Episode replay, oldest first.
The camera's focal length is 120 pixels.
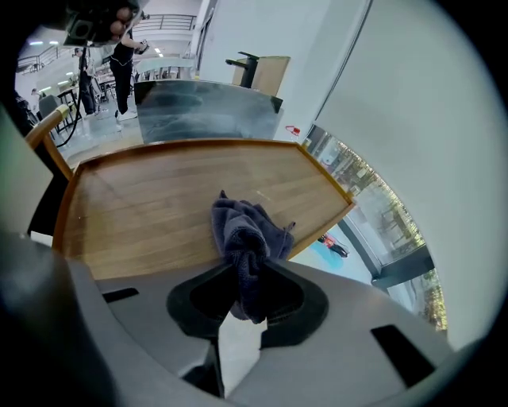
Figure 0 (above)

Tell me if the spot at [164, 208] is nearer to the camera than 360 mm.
yep
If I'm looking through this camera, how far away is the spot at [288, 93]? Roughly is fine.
Somewhere near 399 mm.
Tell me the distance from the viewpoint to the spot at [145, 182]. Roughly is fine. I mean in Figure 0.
About 164 mm.
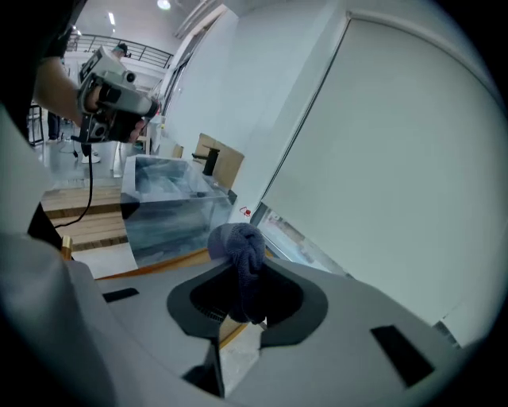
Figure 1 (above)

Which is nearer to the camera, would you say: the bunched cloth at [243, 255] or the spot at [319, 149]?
The bunched cloth at [243, 255] sits closer.
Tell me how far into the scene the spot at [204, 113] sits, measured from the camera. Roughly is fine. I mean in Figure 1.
About 906 mm from the camera.
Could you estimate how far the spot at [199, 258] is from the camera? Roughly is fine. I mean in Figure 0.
I'd say 131 mm.
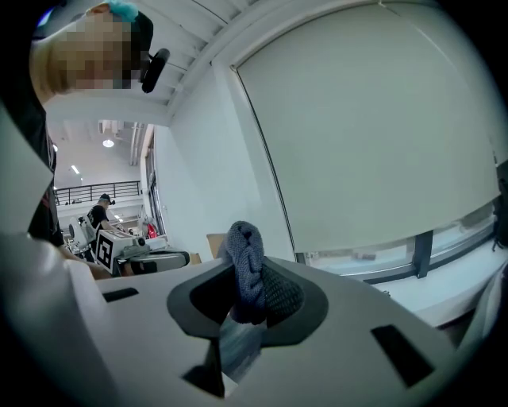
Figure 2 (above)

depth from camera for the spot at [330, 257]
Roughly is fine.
Depth: 996 mm.
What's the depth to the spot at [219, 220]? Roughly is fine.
923 mm or so.
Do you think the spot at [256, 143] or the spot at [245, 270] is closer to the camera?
The nearer one is the spot at [245, 270].
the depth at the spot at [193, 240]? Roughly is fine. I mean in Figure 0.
It's about 142 mm away.
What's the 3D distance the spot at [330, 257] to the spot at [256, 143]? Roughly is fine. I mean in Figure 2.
Roughly 1243 mm in a straight line.
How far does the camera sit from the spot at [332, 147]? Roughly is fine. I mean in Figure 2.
I'd estimate 582 mm.
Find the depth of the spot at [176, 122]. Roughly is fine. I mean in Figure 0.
That's 297 mm.
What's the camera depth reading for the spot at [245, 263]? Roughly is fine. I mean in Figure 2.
It's 90 mm away.
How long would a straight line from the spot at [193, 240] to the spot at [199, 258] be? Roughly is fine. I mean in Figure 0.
Just about 25 mm.
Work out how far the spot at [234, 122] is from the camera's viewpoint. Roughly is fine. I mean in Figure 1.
The spot at [234, 122] sits about 684 mm away.
